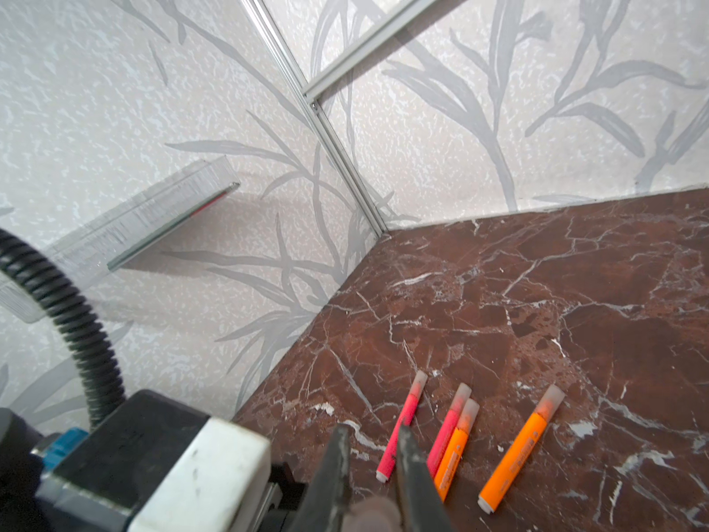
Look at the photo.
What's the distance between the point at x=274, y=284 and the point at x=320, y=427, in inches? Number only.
14.3

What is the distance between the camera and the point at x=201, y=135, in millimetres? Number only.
638

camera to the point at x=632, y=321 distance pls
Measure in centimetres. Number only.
31.7

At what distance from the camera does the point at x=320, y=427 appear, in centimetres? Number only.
45.7

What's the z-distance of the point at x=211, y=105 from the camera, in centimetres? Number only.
64.9

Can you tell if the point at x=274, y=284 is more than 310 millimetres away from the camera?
Yes

